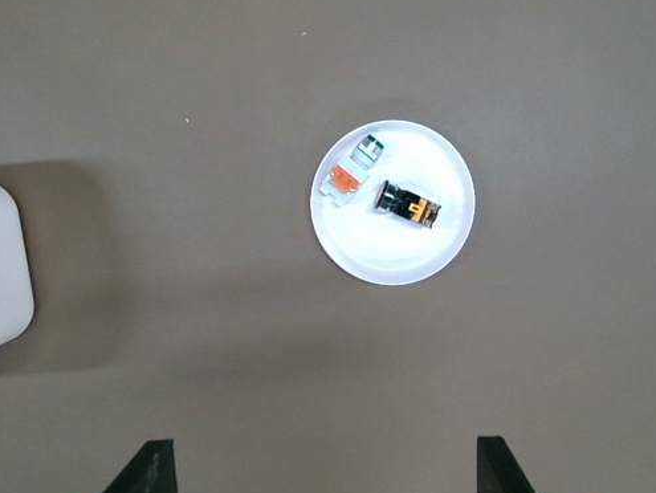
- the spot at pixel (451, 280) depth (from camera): 23.3 inches
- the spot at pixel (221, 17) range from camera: 23.5 inches
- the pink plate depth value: pink plate not found
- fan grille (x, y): no fan grille in this image
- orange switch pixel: (346, 179)
